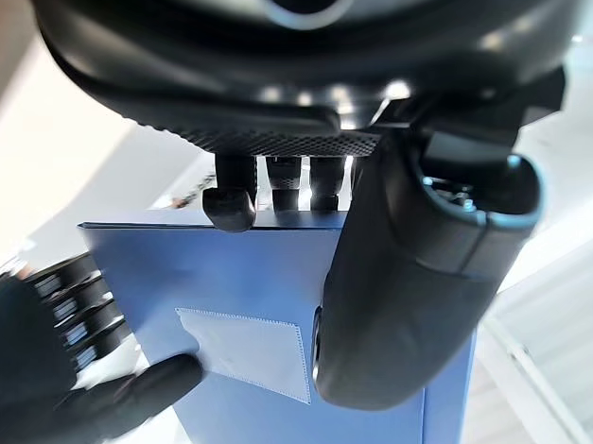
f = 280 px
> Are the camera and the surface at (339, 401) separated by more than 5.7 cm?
yes
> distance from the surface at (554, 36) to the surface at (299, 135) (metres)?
~0.046 m
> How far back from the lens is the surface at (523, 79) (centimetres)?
~4.7 cm
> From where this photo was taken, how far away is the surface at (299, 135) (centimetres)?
~6.6 cm
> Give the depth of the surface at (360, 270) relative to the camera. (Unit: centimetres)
~6.5 cm
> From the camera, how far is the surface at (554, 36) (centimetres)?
~4.2 cm
